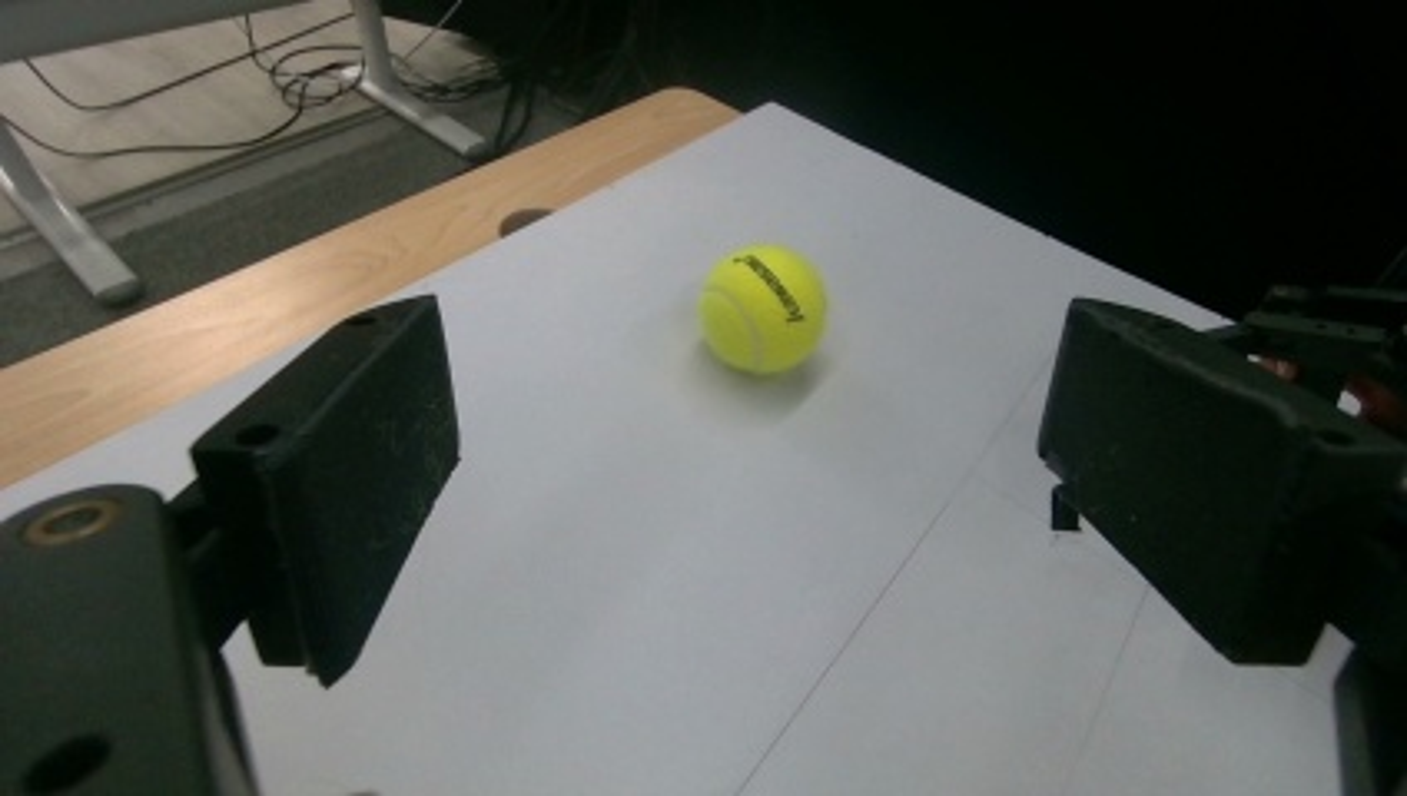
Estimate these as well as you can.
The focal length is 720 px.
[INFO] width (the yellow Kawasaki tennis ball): 63 mm
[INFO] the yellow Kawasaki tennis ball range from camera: 348 mm
